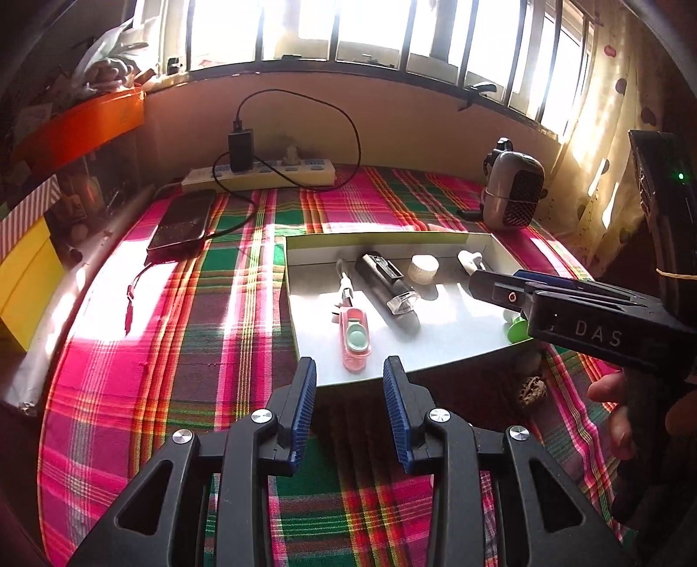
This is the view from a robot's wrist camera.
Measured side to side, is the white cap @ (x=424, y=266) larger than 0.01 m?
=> yes
